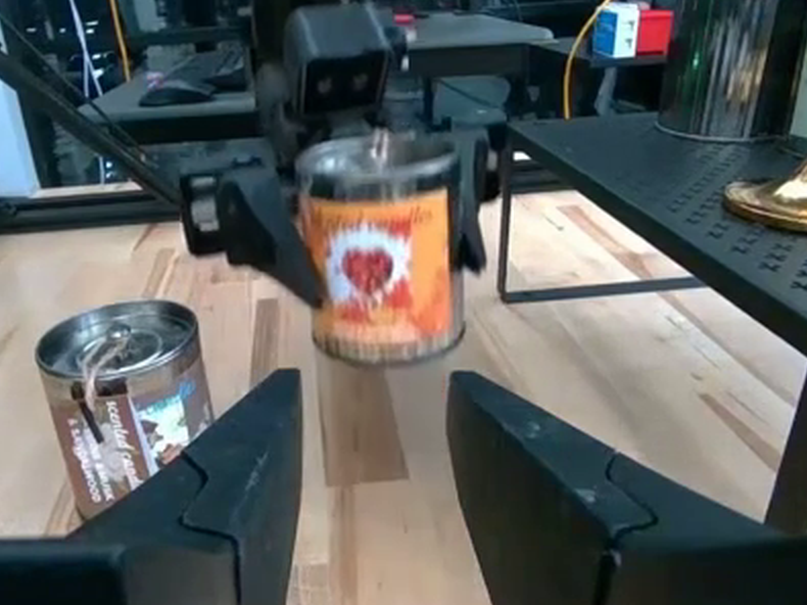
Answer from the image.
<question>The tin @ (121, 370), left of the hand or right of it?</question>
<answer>The answer is left.</answer>
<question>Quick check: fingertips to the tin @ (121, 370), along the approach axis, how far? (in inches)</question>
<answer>Something like 6.3 in.</answer>
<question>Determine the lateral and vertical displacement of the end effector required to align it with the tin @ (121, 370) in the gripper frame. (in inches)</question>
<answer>Shift 3.7 in to the left and 3.2 in down.</answer>
